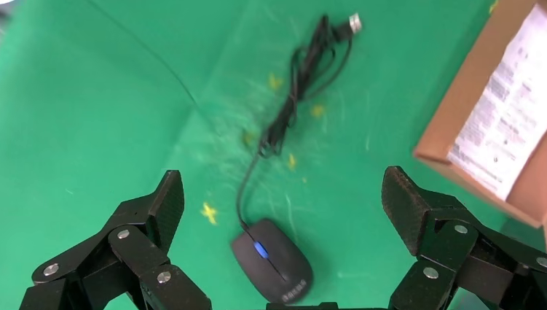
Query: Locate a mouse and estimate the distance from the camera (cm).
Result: (272, 260), 31.3 centimetres
